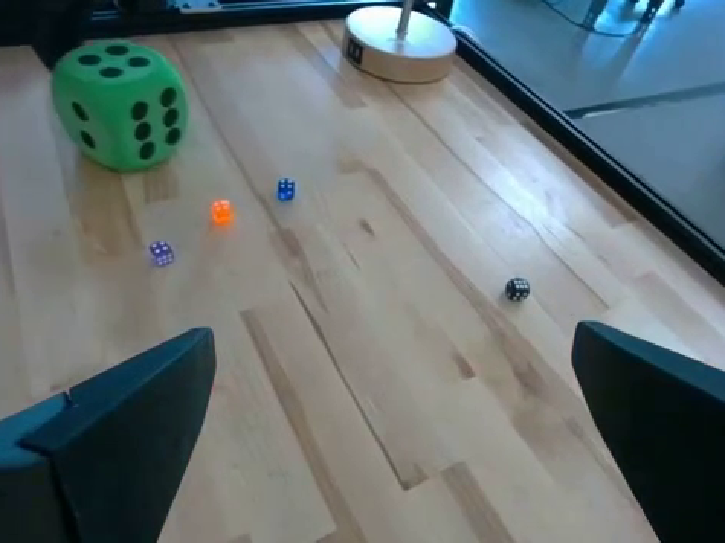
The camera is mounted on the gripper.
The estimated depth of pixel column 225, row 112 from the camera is 50.1 centimeters.
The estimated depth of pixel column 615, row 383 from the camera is 9.3 centimeters.
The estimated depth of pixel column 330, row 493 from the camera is 28.2 centimeters.
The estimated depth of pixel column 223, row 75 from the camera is 54.4 centimeters.
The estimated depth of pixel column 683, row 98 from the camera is 282.1 centimeters.
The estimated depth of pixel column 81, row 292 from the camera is 34.0 centimeters.
